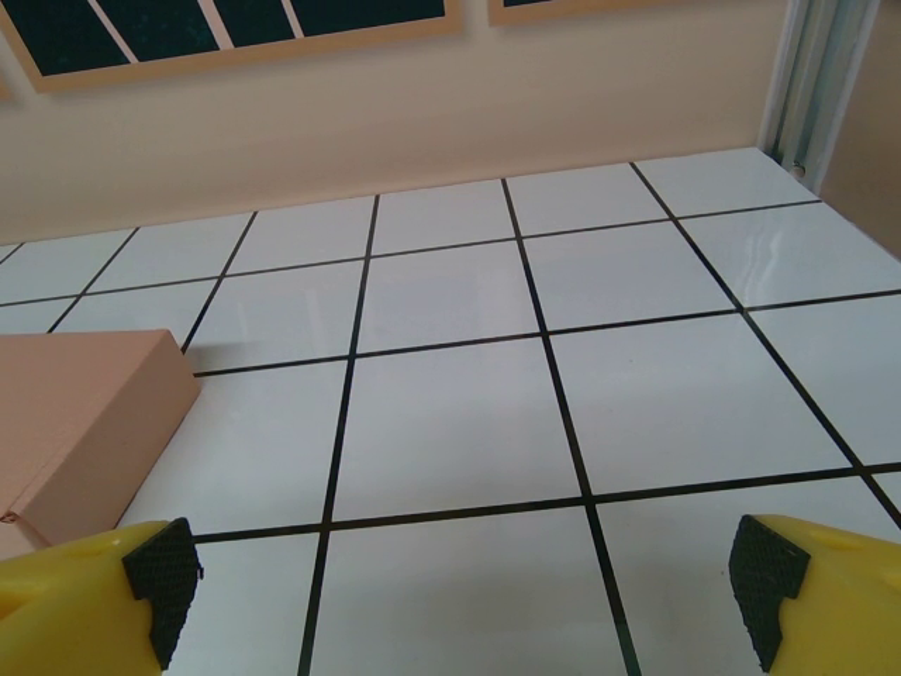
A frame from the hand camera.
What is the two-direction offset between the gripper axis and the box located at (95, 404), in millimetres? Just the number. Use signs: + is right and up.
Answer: (-146, -49)
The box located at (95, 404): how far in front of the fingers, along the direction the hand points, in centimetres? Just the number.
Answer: 12.0
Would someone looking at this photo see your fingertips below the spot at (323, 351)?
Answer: yes
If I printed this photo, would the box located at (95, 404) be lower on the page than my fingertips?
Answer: no
